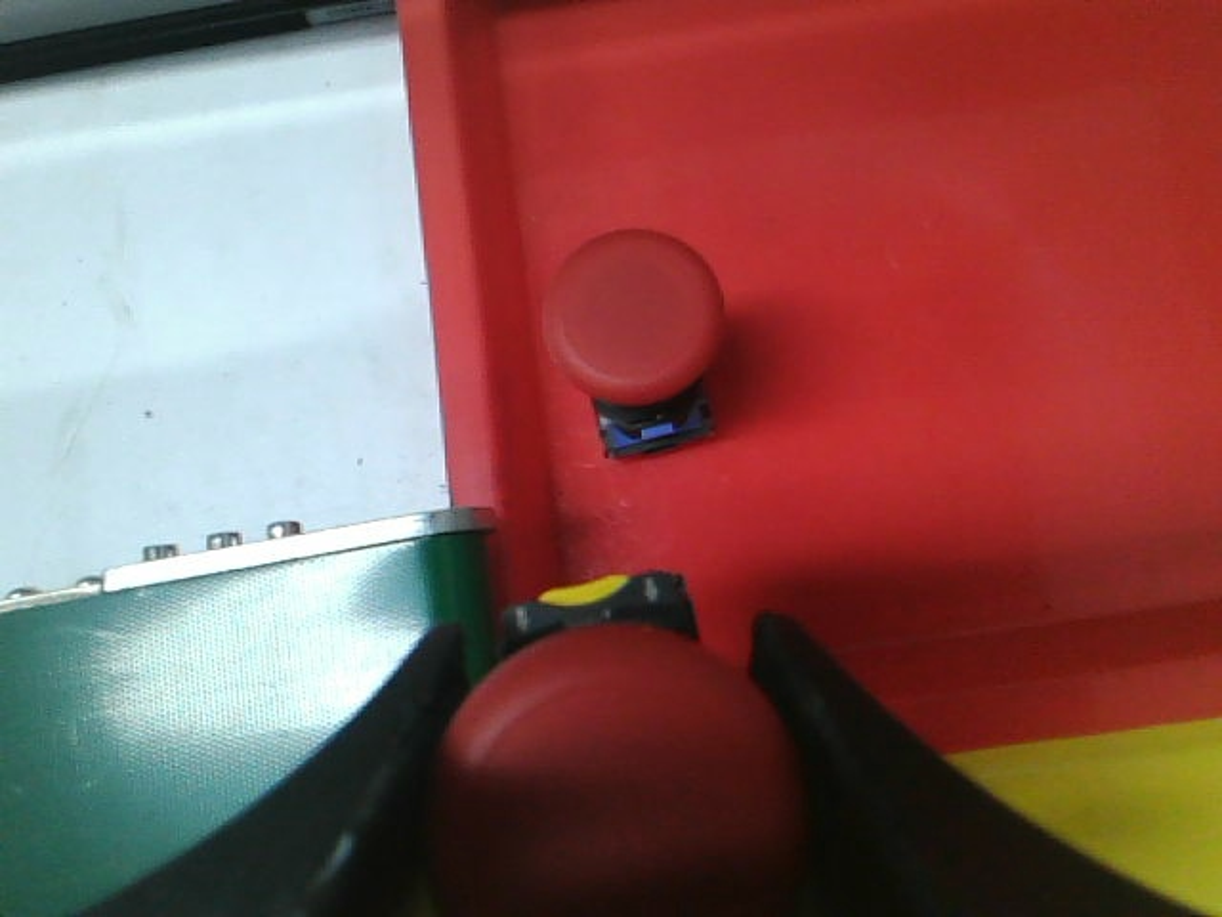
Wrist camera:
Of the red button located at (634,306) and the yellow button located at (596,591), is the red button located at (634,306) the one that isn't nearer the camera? yes
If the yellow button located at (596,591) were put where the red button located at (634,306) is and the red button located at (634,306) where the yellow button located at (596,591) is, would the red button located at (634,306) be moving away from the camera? no
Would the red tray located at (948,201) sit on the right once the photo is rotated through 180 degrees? no
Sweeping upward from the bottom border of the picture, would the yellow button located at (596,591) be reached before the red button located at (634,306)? yes
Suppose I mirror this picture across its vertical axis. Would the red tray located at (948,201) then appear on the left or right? left
